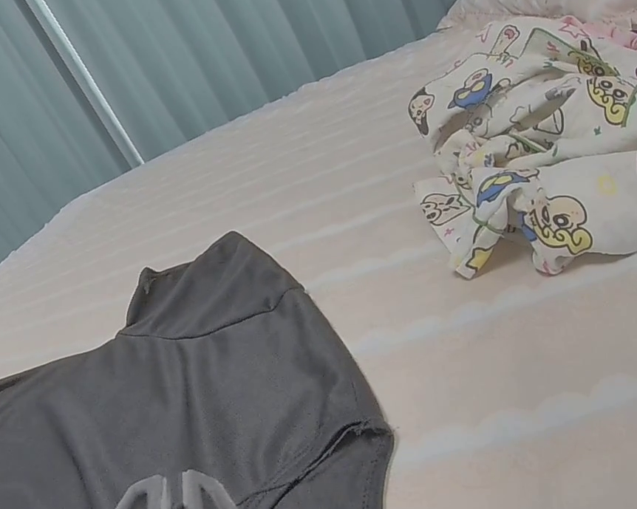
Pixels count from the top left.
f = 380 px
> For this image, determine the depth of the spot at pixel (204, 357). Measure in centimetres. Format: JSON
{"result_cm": 27.0}
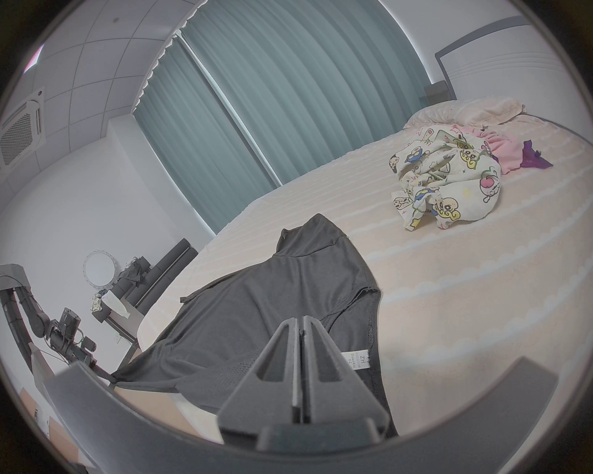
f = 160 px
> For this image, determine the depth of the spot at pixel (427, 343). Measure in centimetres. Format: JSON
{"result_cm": 10.7}
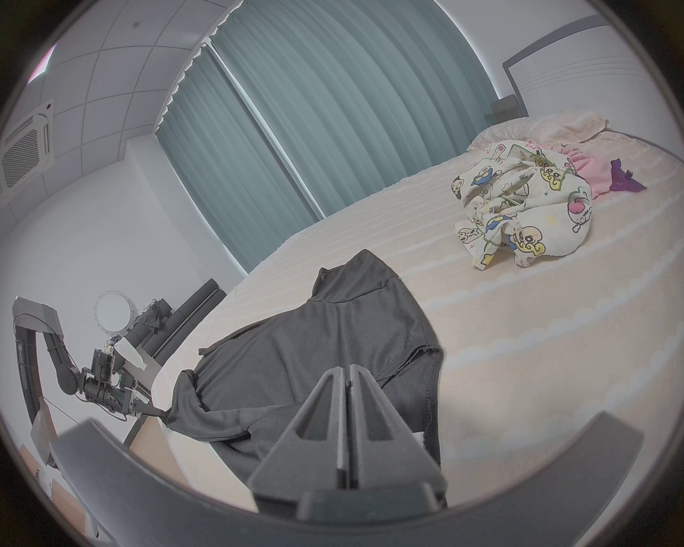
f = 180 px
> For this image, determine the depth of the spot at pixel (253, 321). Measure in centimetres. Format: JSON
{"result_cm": 45.8}
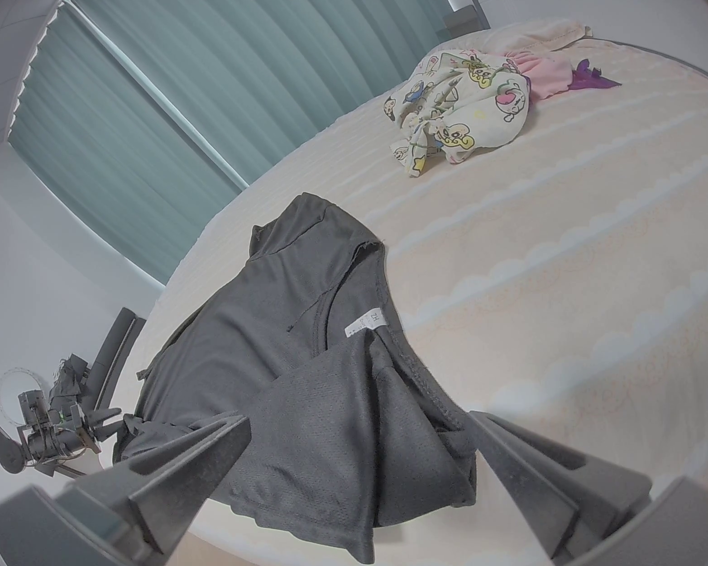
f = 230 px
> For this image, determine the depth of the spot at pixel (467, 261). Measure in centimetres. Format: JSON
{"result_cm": 16.4}
